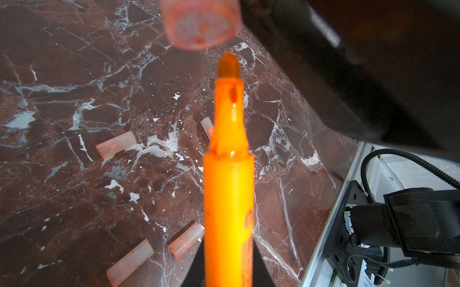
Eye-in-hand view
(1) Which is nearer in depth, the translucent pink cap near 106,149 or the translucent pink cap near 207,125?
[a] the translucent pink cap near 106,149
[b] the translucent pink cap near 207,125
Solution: a
